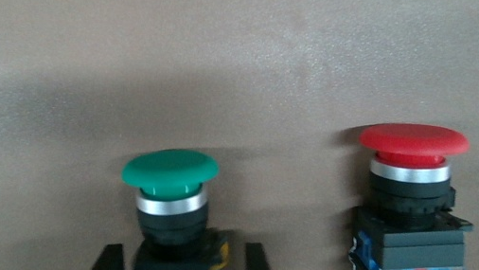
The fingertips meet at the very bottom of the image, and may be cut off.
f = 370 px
### What's the fingertip-to-target distance if the target is the red-capped button seen at column 414, row 139?
approximately 10.8 centimetres

### The green-capped button seen at column 170, row 169: how far above or below the gripper axis, as the wrist camera sees it?
4.6 centimetres up

### Estimate the distance from the camera to the green-capped button seen at column 170, row 169.
approximately 14.2 centimetres

